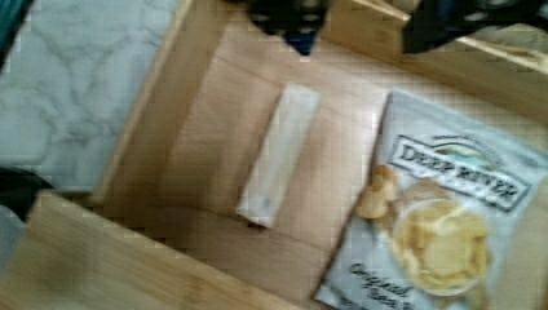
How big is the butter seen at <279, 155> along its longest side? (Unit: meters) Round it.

0.12 m.

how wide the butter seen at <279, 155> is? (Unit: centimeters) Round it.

3 cm.

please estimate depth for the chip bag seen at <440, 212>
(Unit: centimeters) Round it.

30 cm.

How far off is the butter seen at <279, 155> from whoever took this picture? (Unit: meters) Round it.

0.32 m.

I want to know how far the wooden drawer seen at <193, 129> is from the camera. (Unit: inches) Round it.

14 in.

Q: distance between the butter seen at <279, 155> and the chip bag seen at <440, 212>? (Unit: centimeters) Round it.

13 cm.

